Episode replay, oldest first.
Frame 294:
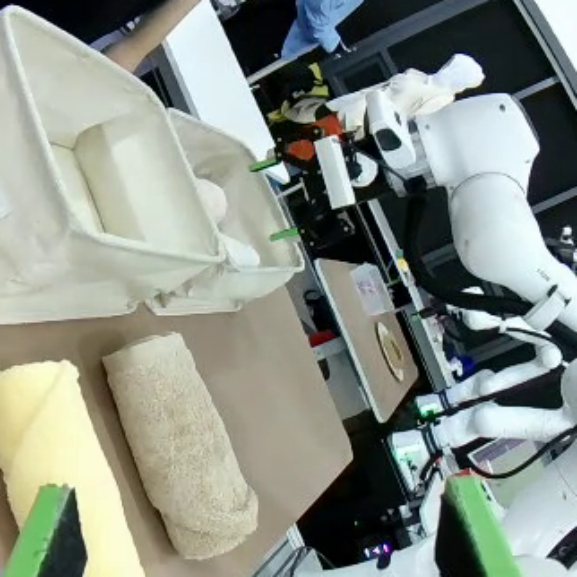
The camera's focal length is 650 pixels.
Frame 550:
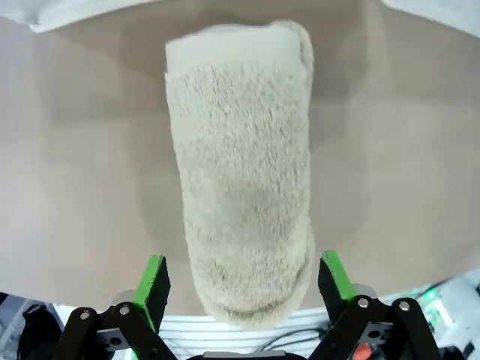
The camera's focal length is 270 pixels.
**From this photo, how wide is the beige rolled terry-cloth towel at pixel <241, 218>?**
8.0 cm.

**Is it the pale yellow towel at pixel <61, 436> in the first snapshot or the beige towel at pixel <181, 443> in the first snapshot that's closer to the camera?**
The pale yellow towel.

